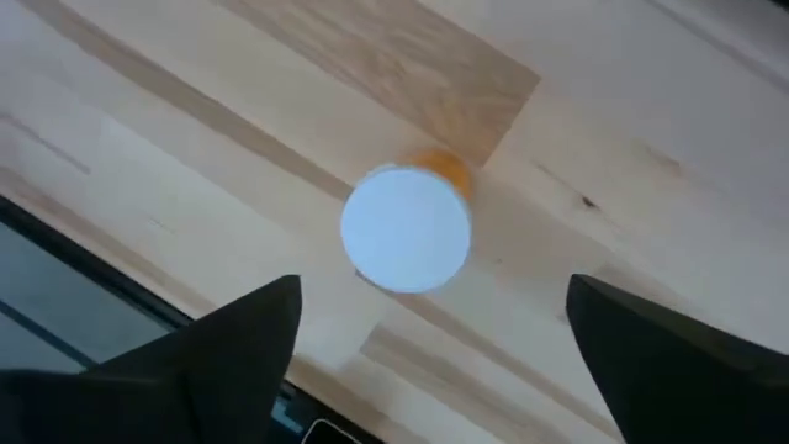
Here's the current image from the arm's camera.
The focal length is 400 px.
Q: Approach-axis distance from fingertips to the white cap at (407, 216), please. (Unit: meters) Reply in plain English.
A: The along-axis distance from the fingertips to the white cap at (407, 216) works out to 0.03 meters.
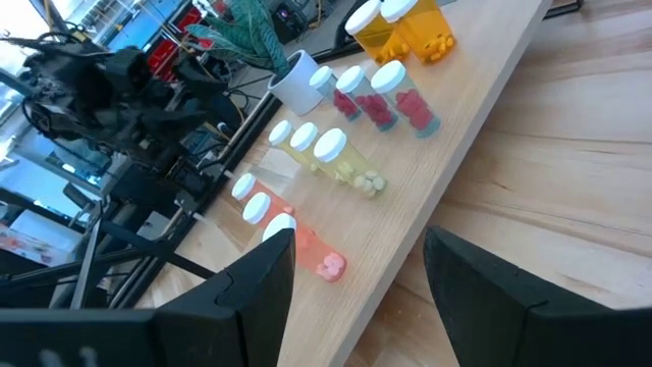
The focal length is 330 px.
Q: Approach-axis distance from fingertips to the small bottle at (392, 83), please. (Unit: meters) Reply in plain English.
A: The along-axis distance from the fingertips to the small bottle at (392, 83) works out to 0.16 meters.
